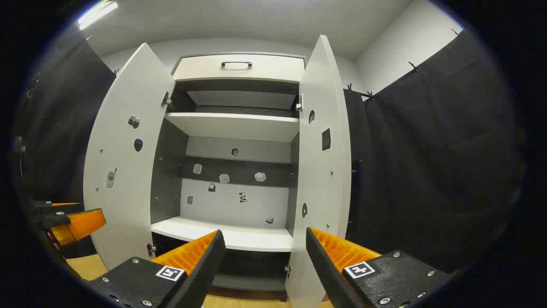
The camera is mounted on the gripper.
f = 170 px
Query: If I drew a straight line from the surface at x=325, y=207 to the shoe cabinet at pixel x=235, y=169, how long would it be? Answer in a sentence. Don't guess: give "can't see it" if it isn't shown.
Result: A string stretched from the surface at x=325, y=207 to the shoe cabinet at pixel x=235, y=169 would measure 22.0 inches.
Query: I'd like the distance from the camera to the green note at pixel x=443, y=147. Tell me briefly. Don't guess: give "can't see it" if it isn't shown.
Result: can't see it
Query: What's the camera's distance to the surface at x=278, y=190? Answer in a sentence.
Result: Seen from the camera, the surface at x=278, y=190 lies at a depth of 29.7 inches.
Query: Give the 3D distance separating the surface at x=351, y=58 and the surface at x=326, y=180. Reply in plain English.
Result: Straight-line distance, the surface at x=351, y=58 to the surface at x=326, y=180: 114.1 inches.
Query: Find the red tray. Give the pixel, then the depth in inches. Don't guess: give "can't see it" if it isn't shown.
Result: can't see it
Query: Tell me the depth offset from the dark handle at pixel x=236, y=63 to the surface at x=351, y=73. Answer in a sentence. Don't guess: give "can't see it" if it isn't shown.
Result: Behind the dark handle at pixel x=236, y=63, at a greater camera distance, sits the surface at x=351, y=73, by 59.4 inches.
